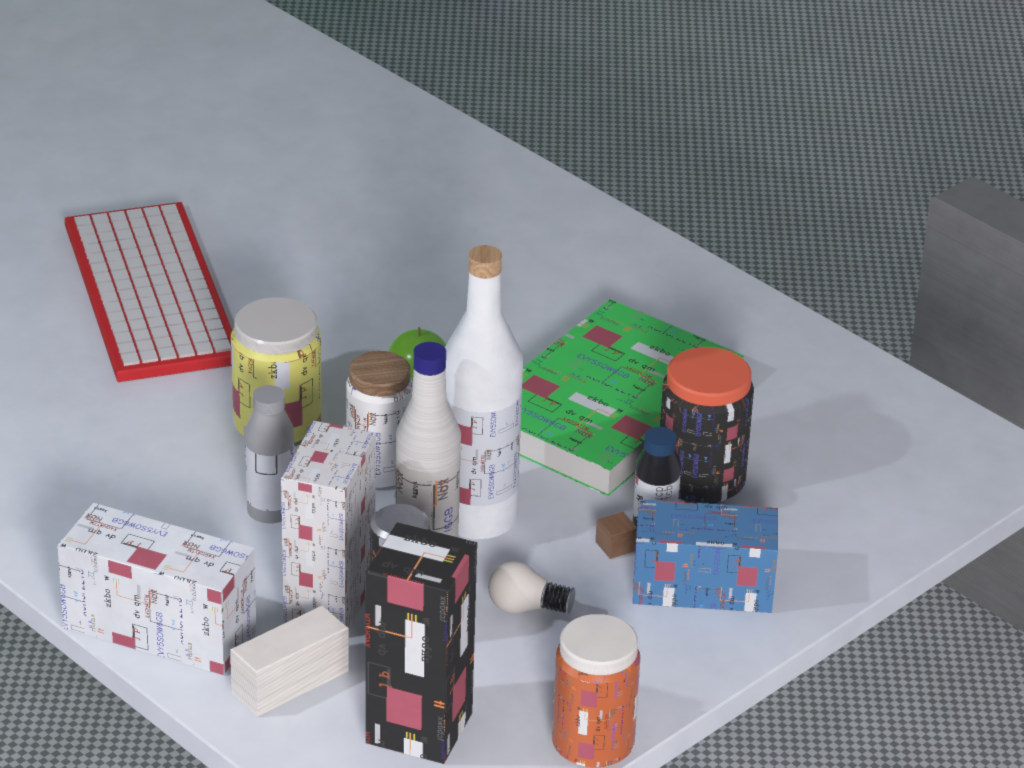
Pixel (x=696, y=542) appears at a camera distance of 293 cm.
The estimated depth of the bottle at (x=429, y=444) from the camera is 292 cm.
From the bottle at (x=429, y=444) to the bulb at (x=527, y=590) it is 16 cm.
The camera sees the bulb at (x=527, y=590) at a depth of 292 cm.
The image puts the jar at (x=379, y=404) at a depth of 303 cm.
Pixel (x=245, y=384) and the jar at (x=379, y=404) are 16 cm apart.
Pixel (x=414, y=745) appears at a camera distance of 278 cm.
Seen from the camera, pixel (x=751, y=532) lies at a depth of 294 cm.
